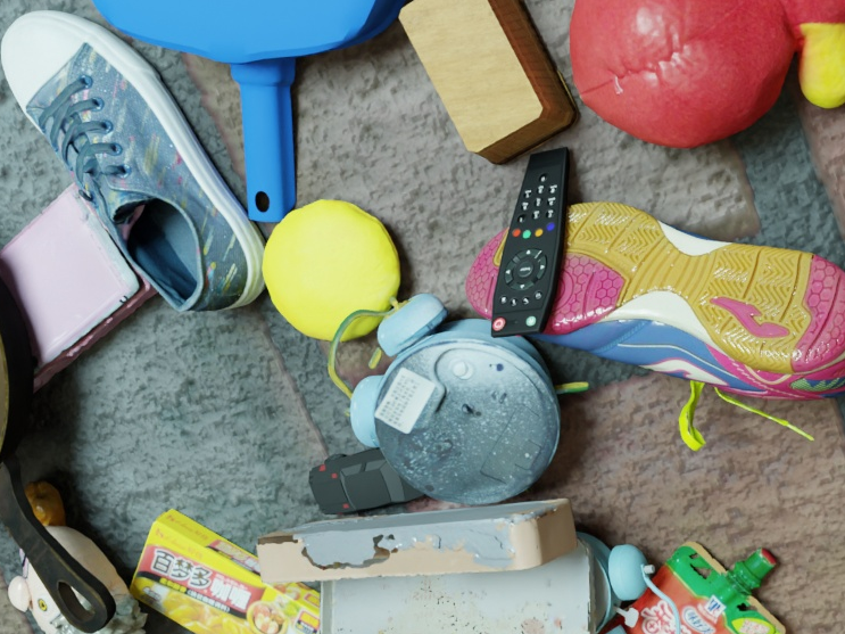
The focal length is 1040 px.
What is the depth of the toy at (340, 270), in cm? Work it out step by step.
Opposite edges: (329, 199), (329, 341)
True span ≈ 9.2 cm
Span in the image = 341 - 199 = 142 px
Depth = focal length * true span / span in the image = 1040 * 9.2 / 142 = 67.4 cm
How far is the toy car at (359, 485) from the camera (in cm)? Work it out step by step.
Opposite edges: (321, 510), (422, 492)
True span ≈ 7.1 cm
Span in the image = sqrt((422 - 321)^2 + (510 - 492)^2) = 103 px
Depth = focal length * true span / span in the image = 1040 * 7.1 / 103 = 71.7 cm
